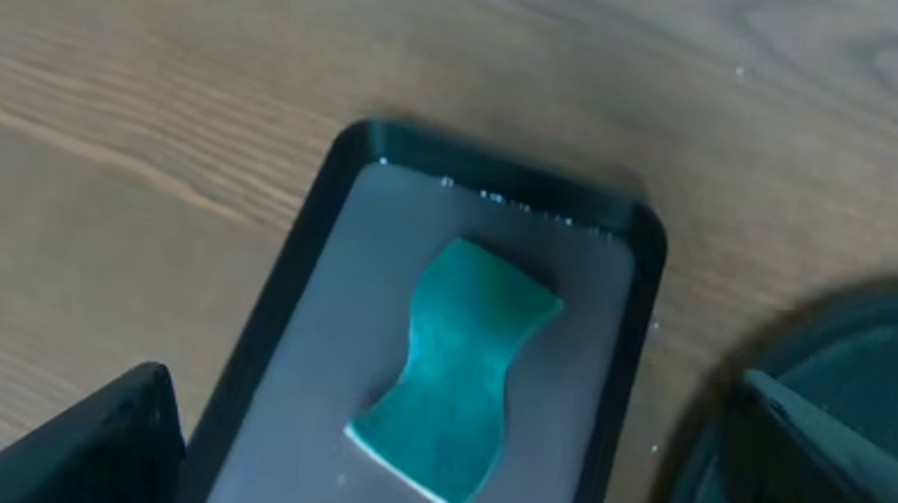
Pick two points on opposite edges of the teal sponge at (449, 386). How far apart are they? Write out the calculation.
Physical size ≈ 11.6 cm
Edges: (405, 479), (509, 264)
Size in the image = √((509 - 405)² + (479 - 264)²) = 239 px
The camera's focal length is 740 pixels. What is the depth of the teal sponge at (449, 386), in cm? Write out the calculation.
Depth = focal length · physical size / size in the image = 740 · 11.6 / 239 = 35.9 cm
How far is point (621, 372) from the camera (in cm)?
38.4
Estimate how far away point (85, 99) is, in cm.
47.3
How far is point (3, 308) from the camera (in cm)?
41.2
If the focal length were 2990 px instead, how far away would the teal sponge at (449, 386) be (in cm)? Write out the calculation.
Depth = focal length · physical size / size in the image = 2990 · 11.6 / 239 = 145.1 cm
